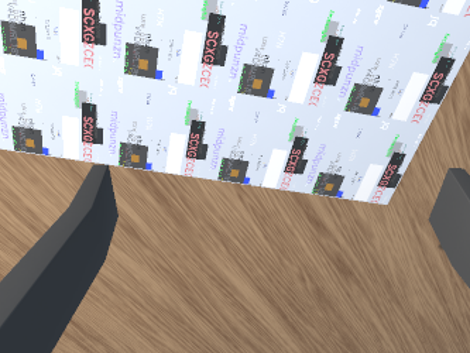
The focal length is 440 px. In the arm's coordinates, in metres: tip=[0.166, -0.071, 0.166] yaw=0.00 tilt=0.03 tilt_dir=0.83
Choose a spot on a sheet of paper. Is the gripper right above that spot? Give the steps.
Sheet of paper: pixel (192, 33)
Spot straight below the gripper: (254, 57)
Error right in the image: about -0.033 m
Error up in the image: about 0.013 m
Image right, in the arm's axes = (cos(yaw), sin(yaw)) = (cos(0.00), sin(0.00)) = (1.000, 0.000)
Image up, in the arm's axes = (-sin(yaw), cos(yaw)) = (0.000, 1.000)
Move = error right * image right + error up * image up = -0.033 * (1.000, 0.000) + 0.013 * (0.000, 1.000) = (-0.033, 0.013) m
Goal = tip + move = (0.166, -0.071) + (-0.033, 0.013) = (0.133, -0.058) m
Distance to move = sqrt((-0.033)^2 + 0.013^2) = 0.035 m
Lined up (within 0.02 m)? 0.035 >= 0.02, so no
